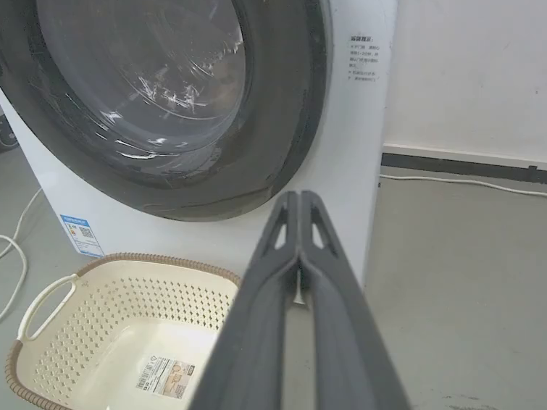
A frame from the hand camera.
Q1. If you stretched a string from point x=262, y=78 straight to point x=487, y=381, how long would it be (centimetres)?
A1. approx 56.8 cm

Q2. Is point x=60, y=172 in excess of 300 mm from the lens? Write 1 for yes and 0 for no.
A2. 1

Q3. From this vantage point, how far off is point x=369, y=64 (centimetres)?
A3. Roughly 35.0 cm from the viewpoint.

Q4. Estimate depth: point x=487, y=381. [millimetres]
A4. Estimated at 546 mm.

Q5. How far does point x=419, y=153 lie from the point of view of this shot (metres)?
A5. Approximately 0.951 m.

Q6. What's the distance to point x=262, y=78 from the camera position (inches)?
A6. Approximately 13.9 in.

